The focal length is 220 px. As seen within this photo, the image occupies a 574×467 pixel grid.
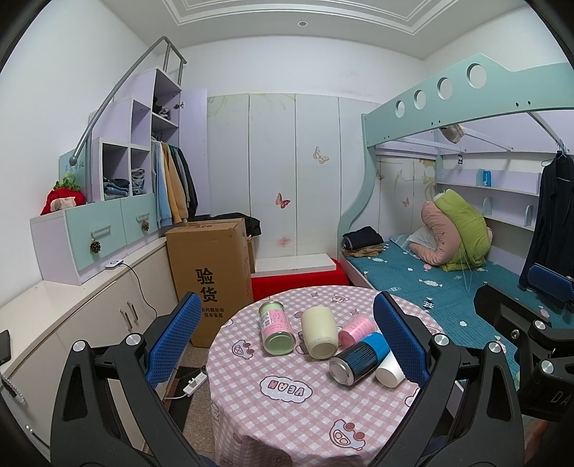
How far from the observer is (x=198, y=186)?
169.9 centimetres

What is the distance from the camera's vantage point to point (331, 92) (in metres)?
1.714

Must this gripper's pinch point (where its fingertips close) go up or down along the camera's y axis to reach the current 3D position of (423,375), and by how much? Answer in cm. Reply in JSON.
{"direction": "down", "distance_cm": 1.7}

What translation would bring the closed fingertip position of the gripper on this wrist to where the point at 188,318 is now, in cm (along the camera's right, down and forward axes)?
(-4.8, 0.8, -3.6)

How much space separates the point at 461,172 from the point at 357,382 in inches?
84.63

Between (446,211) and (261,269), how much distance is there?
154.1 centimetres

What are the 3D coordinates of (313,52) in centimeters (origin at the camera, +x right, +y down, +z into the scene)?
(24.6, -172.9, 160.4)

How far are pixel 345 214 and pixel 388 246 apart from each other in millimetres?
519

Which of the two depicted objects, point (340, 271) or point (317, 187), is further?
point (317, 187)

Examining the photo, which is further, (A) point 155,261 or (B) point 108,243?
(A) point 155,261

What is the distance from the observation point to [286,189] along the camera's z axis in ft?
6.088

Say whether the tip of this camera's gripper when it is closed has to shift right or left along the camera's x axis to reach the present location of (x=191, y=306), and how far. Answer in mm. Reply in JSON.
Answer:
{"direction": "left", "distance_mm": 48}

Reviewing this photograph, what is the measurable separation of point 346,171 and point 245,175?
0.885 m

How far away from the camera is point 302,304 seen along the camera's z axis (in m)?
0.631

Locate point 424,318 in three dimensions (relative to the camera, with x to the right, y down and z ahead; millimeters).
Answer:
(369, 234, 474)

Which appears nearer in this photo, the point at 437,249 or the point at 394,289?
the point at 394,289

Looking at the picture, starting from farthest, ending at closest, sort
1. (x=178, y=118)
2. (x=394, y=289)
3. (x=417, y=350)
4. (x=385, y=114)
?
(x=178, y=118) > (x=385, y=114) > (x=394, y=289) > (x=417, y=350)

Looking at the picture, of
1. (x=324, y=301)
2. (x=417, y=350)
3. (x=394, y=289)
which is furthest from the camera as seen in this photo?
(x=394, y=289)

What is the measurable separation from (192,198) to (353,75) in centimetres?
187.1

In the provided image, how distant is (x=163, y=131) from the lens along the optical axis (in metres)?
1.531

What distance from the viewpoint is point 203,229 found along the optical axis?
3.832 ft

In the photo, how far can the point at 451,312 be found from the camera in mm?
836

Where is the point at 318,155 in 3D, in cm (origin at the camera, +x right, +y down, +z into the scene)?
(26.3, -65.4, 181.9)

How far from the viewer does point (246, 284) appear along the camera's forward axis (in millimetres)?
1272

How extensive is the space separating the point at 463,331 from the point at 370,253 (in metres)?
1.082

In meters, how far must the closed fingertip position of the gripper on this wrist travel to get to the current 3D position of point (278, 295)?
0.585

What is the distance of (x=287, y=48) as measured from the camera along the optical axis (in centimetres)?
157.5
